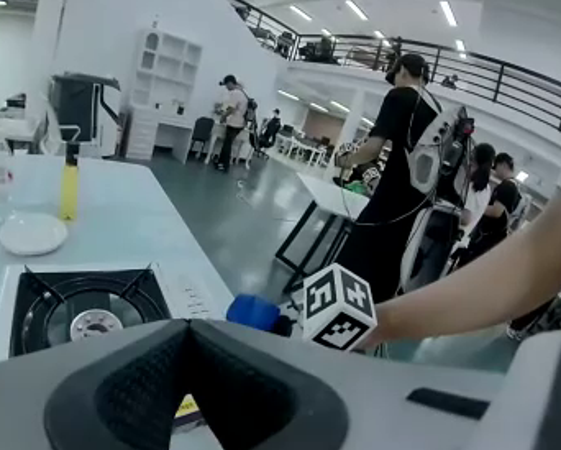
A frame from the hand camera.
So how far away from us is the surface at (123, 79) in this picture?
8 ft
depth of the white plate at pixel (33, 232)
1 ft
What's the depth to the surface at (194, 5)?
9 ft
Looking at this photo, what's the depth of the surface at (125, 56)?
8 ft
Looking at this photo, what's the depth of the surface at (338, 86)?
17 ft
